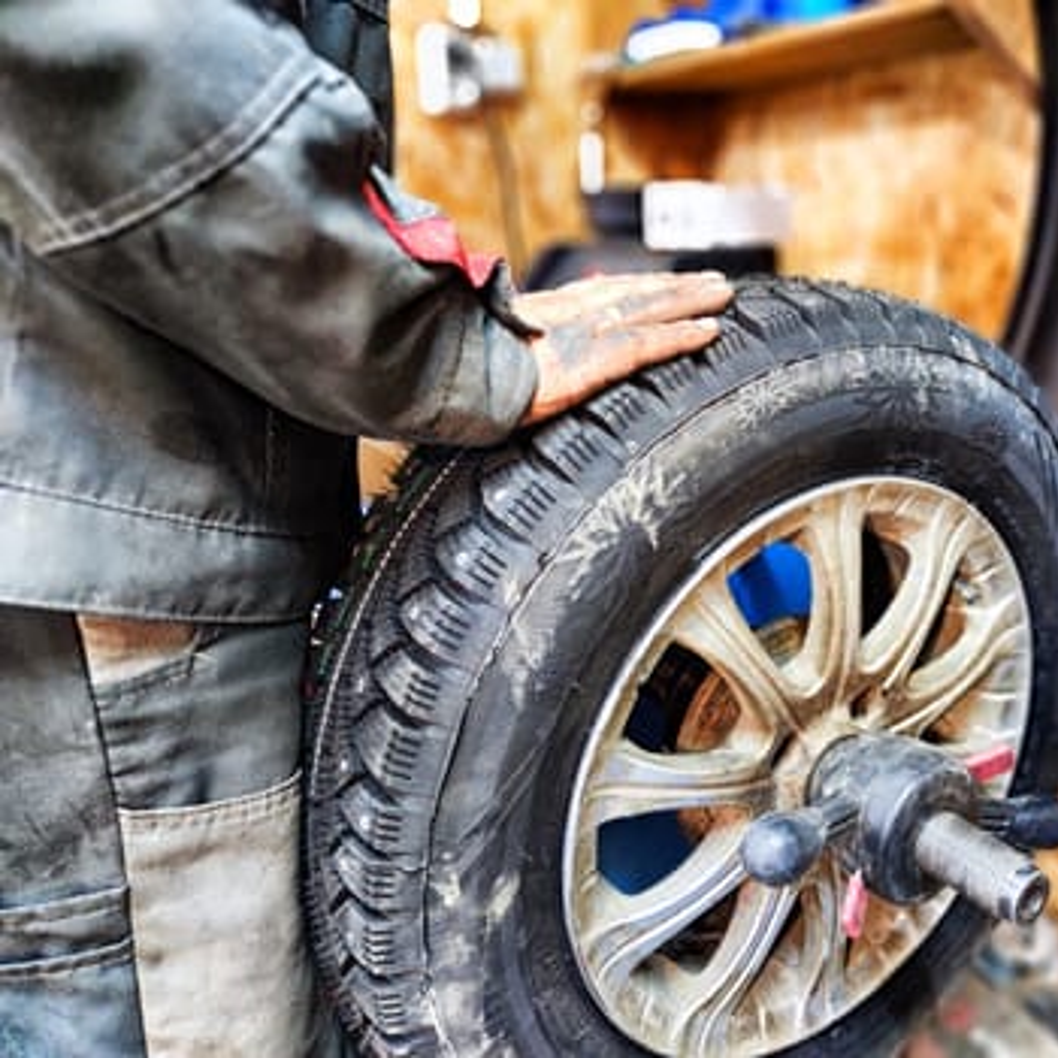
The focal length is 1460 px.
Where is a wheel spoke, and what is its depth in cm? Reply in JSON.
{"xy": [832, 600], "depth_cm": 105.0}
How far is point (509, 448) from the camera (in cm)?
95.5
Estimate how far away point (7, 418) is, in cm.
85.7
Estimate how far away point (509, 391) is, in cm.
92.1
